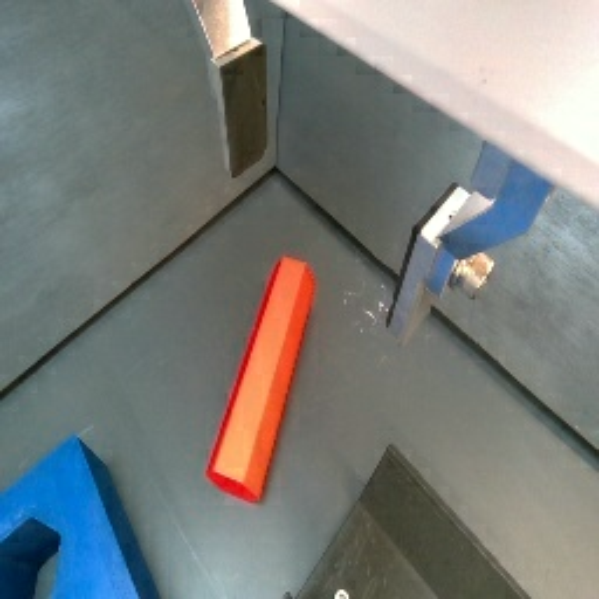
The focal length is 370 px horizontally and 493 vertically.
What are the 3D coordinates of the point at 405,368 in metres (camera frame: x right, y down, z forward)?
(0.098, 0.043, 0.316)

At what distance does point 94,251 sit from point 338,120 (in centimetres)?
25.8

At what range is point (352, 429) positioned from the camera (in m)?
0.29

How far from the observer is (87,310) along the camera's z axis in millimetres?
331

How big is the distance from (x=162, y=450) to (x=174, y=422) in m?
0.02

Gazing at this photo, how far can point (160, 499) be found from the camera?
268mm

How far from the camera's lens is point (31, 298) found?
30.8cm

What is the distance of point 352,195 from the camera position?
375 millimetres

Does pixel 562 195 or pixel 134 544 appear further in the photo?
pixel 562 195

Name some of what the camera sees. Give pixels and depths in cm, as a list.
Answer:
- board [62,527]: 21.4 cm

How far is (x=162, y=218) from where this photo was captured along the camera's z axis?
36.1 cm

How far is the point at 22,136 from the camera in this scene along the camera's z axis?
30.0 centimetres

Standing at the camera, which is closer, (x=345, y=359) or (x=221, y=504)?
(x=221, y=504)

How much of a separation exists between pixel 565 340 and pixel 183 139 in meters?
0.36

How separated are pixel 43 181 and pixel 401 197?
0.32 metres

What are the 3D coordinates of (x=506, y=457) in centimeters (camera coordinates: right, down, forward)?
(16.6, 9.0, 28.1)

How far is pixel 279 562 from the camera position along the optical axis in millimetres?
250

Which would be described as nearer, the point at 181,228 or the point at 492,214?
the point at 492,214
